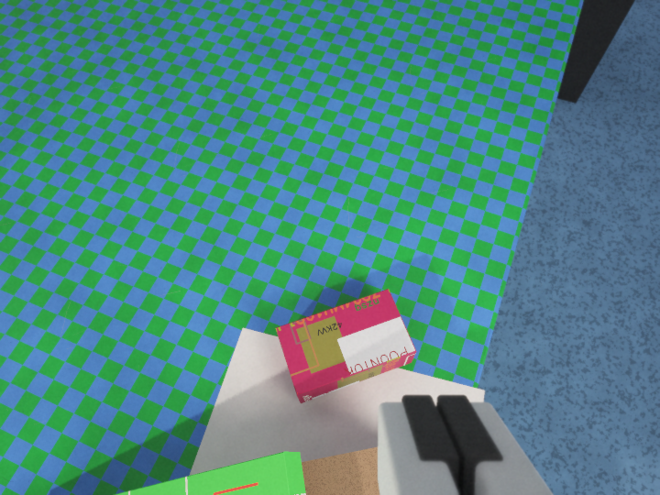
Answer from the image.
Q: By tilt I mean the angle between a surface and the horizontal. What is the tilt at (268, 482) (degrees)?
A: 24°
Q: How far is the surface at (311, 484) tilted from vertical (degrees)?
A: 90°
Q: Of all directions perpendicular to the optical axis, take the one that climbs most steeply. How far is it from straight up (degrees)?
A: 63°
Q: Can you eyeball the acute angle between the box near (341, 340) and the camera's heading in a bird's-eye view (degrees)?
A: 74°
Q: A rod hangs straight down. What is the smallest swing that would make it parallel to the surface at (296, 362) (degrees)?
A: 90°
